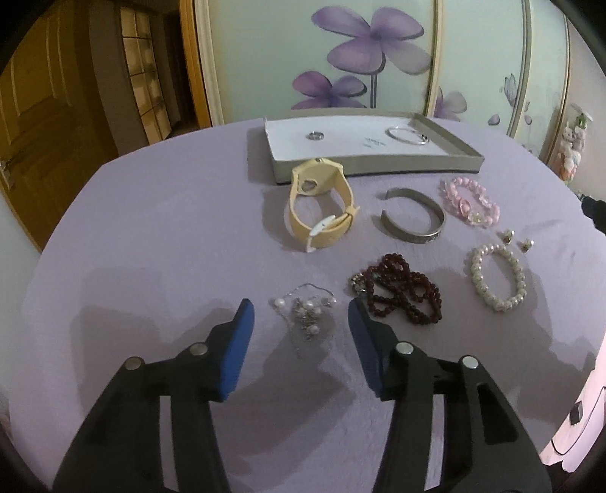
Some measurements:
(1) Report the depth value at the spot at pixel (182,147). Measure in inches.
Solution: Looks like 13.0in.
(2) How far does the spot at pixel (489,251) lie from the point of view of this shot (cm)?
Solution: Estimated at 16.0cm.
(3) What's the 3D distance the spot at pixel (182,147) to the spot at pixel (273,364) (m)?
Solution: My estimate is 0.369m.
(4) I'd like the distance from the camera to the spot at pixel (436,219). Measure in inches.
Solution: The camera is 7.5in from the spot at pixel (436,219).
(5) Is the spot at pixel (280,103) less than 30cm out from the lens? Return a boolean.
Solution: false
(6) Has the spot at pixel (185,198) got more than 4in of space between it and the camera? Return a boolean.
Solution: true
